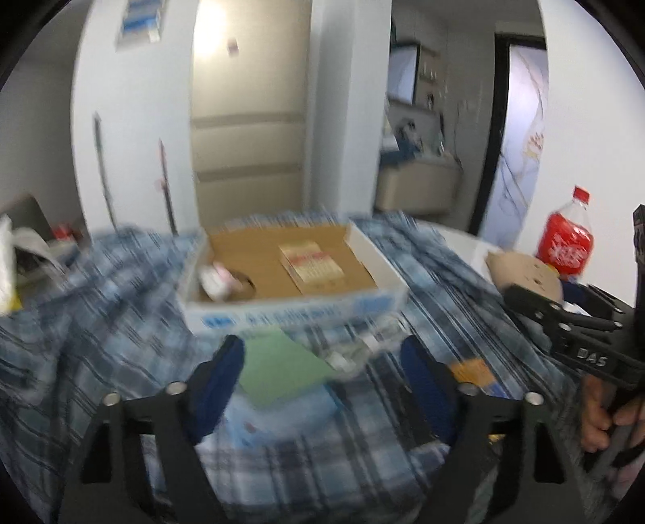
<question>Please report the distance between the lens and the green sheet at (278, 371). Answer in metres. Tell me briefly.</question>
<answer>Roughly 0.184 m.</answer>
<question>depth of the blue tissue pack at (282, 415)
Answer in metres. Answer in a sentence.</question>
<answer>The depth is 0.152 m.</answer>
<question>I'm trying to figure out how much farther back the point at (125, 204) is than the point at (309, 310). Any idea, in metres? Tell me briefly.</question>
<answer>0.971 m behind.</answer>
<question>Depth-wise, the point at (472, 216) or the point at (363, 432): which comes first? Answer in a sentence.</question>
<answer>The point at (363, 432) is closer.</answer>
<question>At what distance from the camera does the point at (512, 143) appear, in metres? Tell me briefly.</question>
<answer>Depth: 1.280 m.</answer>
